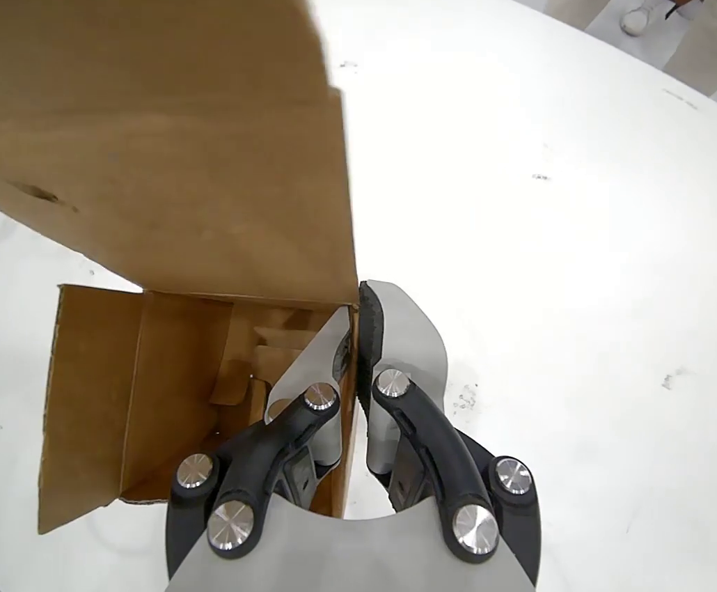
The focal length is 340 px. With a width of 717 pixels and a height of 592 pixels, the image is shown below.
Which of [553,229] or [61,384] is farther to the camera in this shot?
[553,229]

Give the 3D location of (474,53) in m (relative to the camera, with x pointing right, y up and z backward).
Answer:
(0.092, 0.198, -0.262)

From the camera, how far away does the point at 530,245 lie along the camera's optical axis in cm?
22.5

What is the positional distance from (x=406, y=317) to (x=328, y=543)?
63 millimetres

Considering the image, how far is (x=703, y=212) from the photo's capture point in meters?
0.221

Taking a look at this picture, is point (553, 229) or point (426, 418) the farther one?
point (553, 229)

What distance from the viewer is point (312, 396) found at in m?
0.086

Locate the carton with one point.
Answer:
(150,184)

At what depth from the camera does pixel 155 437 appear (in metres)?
0.158

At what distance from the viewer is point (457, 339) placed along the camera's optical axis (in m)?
0.215

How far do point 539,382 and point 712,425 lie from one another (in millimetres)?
119

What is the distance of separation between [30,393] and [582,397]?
1.209 feet

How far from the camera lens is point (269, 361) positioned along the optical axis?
0.210 metres

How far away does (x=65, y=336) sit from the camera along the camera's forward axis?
0.112 metres

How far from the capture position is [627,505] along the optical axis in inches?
7.28

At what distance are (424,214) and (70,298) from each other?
196 millimetres

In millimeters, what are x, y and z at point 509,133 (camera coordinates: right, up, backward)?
(111, 123, -244)
